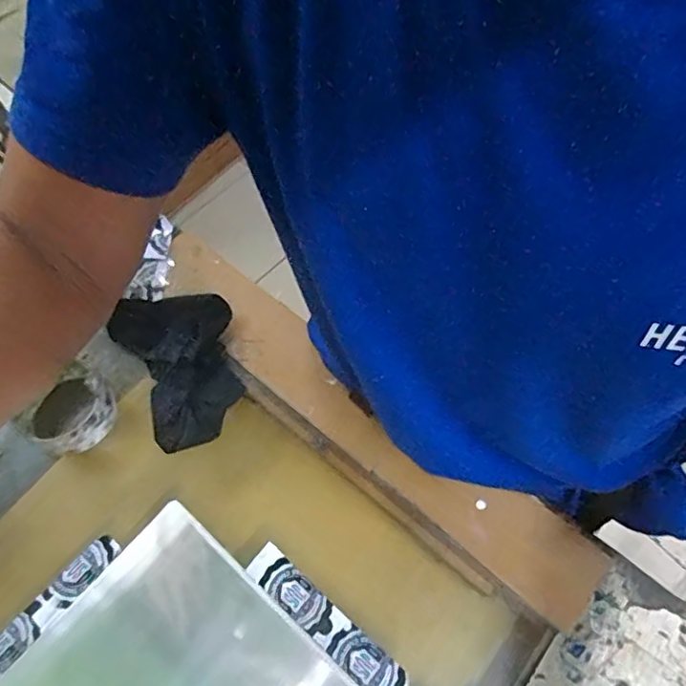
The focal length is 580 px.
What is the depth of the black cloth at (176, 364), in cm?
56.5
